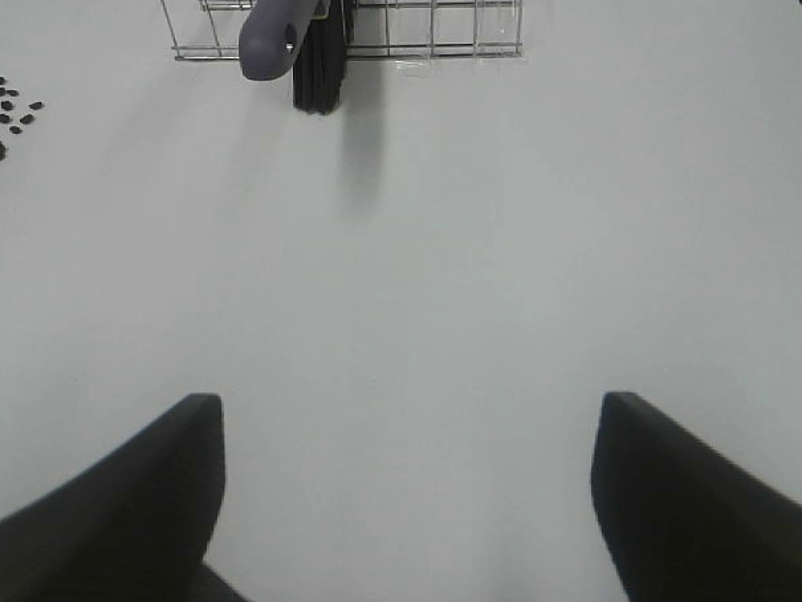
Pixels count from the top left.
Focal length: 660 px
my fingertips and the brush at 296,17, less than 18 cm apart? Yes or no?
no
